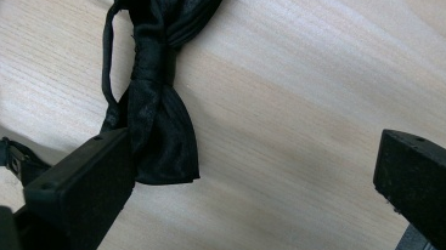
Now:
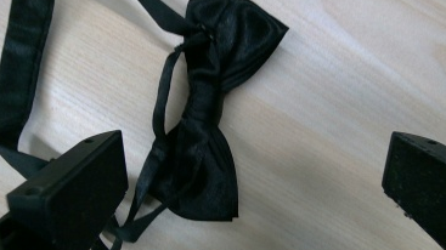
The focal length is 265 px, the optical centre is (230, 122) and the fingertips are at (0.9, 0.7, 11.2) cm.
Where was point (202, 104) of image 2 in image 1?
[149, 62]
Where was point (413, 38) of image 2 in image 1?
out of view
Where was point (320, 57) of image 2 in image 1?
[276, 4]
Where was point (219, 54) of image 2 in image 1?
[161, 5]
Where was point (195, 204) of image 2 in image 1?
[152, 168]
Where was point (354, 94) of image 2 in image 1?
[315, 40]
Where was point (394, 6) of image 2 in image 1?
out of view
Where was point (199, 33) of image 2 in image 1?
out of view
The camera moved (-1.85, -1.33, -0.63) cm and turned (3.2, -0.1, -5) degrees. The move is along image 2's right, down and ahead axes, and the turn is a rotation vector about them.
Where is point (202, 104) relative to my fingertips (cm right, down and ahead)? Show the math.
In image 1: (149, 62)
Lens distortion: small
With the camera's turn undone = (149, 62) rotated by (-3.2, 0.1, 5) degrees = (155, 71)
Shift in x = 155 - 202 = -47 px
Pixels from centre = 155 - 230 = -75 px
Depth = (focal length * move right - pixels from centre * move ahead) / shift = (265 * (-1.85) - (-75) * (-0.63)) / (-47) = (-490.25 - 47.25) / (-47) = -537.5 / (-47) = 11.4 cm
Right of the camera = (x - centre x) * depth / focal length = (202 - 230) * 11.4 / 265 = -1.2 cm
Down from the camera = (y - centre y) * depth / focal length = (104 - 122) * 11.4 / 265 = -0.8 cm
Offset = (right, down, depth) - fingertips = (-1.2, -0.8, 11.4) - (0.9, 0.7, 11.2) = (-2.1, -1.5, 0.2) cm
Between the fingers? maybe
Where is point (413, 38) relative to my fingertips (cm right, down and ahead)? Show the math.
In image 1: out of view, so can't triangulate
Depth by eye ≈ 12.6 cm
Right of the camera = (x - centre x) * depth / focal length = (413 - 230) * 12.6 / 265 = 8.7 cm
Down from the camera = (y - centre y) * depth / focal length = (38 - 122) * 12.6 / 265 = -4.0 cm
Offset = (right, down, depth) - fingertips = (8.7, -4.0, 12.6) - (0.9, 0.7, 11.2) = (7.8, -4.7, 1.4) cm
Between the fingers? no
